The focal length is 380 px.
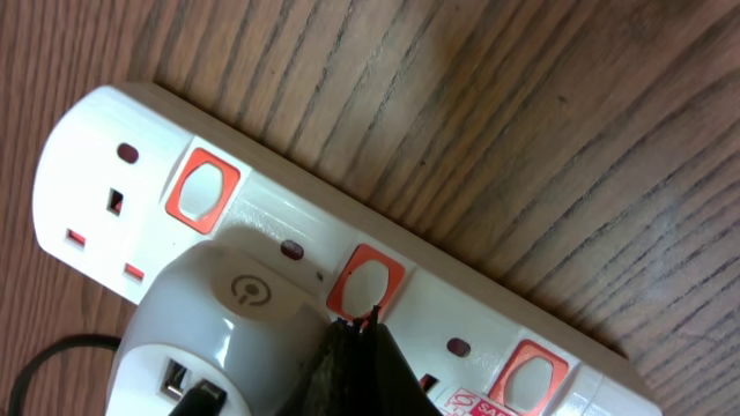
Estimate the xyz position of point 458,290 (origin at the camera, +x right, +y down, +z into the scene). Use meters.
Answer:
(0.026, 0.024, 0.106)

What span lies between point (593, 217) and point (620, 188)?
1.1 cm

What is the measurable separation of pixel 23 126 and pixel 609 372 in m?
0.22

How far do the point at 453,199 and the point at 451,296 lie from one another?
3.0 cm

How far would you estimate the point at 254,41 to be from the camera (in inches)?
4.43

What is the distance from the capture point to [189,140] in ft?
0.34

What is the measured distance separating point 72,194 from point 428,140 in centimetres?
11.1

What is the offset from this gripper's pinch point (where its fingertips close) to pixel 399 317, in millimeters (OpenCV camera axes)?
(10, -3, 13)

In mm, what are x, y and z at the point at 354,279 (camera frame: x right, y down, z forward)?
(-3, 21, 107)

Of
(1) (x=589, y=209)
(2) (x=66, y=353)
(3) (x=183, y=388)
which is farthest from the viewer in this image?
(2) (x=66, y=353)

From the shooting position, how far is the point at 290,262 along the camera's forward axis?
0.350 feet

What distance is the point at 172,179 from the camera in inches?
4.22

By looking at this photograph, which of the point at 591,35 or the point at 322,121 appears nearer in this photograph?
the point at 591,35

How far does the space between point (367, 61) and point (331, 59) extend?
1.1 cm

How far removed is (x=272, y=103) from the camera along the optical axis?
118 mm

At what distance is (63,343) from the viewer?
0.603 feet

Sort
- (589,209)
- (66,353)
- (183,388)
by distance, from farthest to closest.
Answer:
(66,353)
(589,209)
(183,388)

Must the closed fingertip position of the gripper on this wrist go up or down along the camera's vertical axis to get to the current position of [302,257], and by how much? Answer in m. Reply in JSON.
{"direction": "up", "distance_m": 0.020}

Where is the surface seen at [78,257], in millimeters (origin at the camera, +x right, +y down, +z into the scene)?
(-96, 17, 123)

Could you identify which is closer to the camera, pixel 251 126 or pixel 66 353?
pixel 251 126

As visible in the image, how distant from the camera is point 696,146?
0.323ft

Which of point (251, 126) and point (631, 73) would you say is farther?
point (251, 126)

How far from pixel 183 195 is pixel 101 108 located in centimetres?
3.4

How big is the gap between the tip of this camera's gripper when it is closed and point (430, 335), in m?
0.02

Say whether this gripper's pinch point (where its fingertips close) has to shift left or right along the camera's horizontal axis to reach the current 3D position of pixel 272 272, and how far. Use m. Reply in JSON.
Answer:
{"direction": "left", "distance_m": 0.024}

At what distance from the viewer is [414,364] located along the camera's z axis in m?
0.11

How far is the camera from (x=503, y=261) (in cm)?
12.1
